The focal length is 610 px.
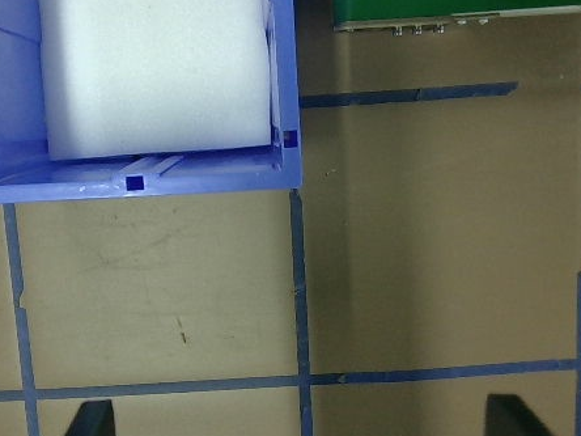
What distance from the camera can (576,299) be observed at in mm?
534

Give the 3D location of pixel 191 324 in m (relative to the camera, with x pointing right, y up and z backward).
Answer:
(-0.086, -0.092, -0.523)

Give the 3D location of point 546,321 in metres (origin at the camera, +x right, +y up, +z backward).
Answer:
(0.218, -0.088, -0.536)

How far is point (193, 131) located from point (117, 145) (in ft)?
0.196

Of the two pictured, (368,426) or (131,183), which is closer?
(131,183)

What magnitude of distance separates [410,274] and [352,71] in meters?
0.177

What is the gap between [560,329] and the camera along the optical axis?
53.9 centimetres

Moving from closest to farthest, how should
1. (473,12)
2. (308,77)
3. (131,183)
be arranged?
(131,183) → (473,12) → (308,77)

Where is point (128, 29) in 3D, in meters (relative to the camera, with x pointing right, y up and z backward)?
(-0.122, 0.142, -0.445)

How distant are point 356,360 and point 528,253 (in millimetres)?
171

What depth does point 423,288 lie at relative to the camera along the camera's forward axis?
1.728ft

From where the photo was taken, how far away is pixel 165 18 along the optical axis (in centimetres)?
44.6

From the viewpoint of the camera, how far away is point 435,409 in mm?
547

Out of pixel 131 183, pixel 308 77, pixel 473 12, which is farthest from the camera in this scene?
pixel 308 77

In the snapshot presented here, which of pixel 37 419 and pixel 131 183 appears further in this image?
pixel 37 419

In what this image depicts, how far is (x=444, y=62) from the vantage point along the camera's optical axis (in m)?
0.492

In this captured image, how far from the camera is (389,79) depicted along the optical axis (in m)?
0.493

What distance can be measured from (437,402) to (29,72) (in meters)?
0.432

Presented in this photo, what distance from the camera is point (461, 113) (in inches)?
19.72

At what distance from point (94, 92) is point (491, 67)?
0.315 m

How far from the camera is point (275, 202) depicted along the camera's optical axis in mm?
507

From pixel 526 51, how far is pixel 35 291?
1.489 ft

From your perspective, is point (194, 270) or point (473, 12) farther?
point (194, 270)
